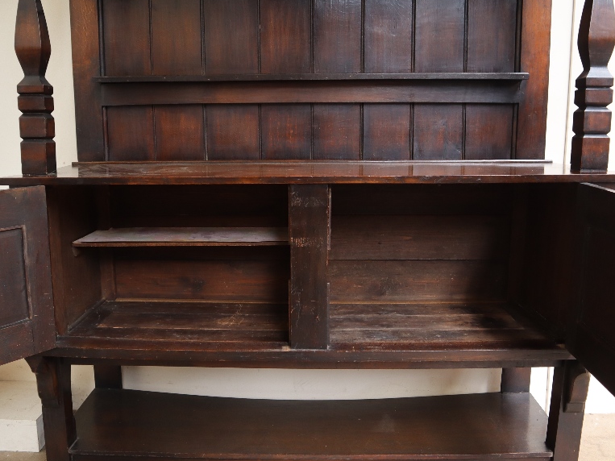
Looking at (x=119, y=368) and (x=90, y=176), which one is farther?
(x=119, y=368)

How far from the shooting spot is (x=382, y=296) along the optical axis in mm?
2206

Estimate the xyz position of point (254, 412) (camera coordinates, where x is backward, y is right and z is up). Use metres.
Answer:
(-2.20, -0.22, -0.75)

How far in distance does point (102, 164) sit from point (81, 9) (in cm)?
63

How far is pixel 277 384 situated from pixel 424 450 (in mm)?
770

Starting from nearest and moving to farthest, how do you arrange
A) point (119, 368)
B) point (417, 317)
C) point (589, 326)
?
point (589, 326), point (417, 317), point (119, 368)

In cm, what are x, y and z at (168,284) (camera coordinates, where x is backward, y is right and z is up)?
(-226, -58, -23)

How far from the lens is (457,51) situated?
7.05ft

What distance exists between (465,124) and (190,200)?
116 centimetres

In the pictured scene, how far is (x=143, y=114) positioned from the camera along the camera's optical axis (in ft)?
7.29

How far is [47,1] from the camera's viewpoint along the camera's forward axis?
7.37 ft

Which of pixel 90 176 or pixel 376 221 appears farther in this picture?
pixel 376 221

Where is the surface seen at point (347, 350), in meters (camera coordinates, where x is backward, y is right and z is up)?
(-1.75, 0.13, -0.39)

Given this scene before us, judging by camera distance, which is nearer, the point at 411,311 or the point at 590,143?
the point at 590,143

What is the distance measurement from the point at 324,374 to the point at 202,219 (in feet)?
2.91

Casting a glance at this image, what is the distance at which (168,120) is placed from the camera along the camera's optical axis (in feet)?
7.28

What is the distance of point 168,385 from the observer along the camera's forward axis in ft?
8.11

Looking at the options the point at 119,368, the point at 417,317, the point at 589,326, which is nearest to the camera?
the point at 589,326

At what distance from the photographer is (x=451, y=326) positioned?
1.94 meters

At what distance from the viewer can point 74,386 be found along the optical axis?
2526 millimetres

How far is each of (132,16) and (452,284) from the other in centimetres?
170

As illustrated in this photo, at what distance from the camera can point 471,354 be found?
173 cm

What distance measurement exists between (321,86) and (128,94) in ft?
2.60
